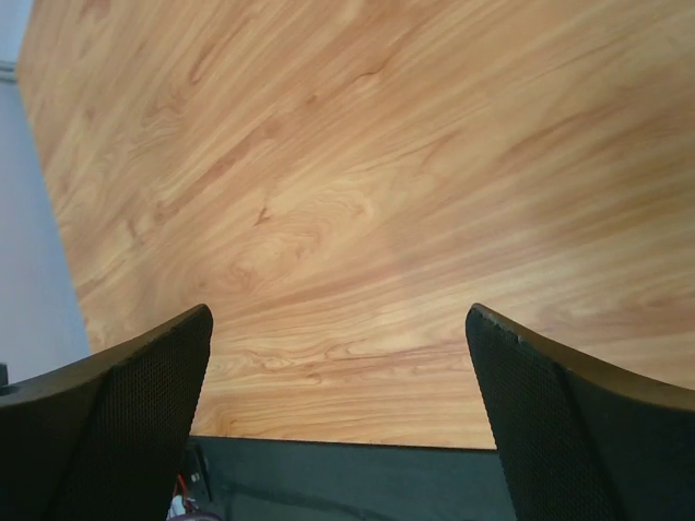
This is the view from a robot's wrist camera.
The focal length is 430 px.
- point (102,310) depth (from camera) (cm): 69.3
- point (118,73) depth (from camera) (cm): 50.5
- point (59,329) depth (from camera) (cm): 77.3
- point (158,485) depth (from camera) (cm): 10.8
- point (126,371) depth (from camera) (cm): 9.2
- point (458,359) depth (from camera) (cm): 26.4
